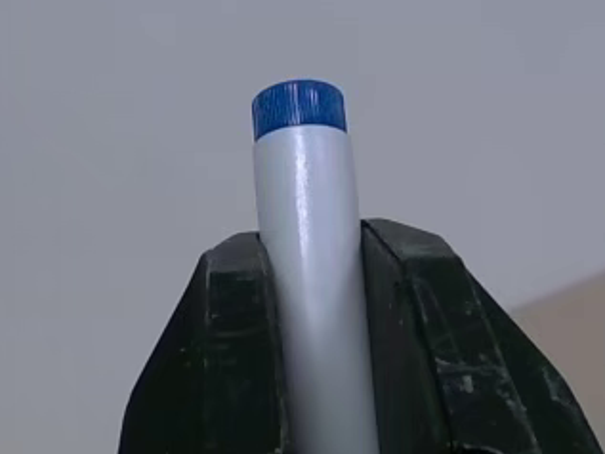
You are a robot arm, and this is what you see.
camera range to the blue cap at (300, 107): 0.10 m
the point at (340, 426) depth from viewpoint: 0.08 m
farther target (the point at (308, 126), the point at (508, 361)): The point at (308, 126)
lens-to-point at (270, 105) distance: 0.11 m
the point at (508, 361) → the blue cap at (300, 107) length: 0.05 m
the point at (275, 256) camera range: 0.09 m
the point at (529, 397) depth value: 0.07 m
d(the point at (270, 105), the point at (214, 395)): 0.05 m
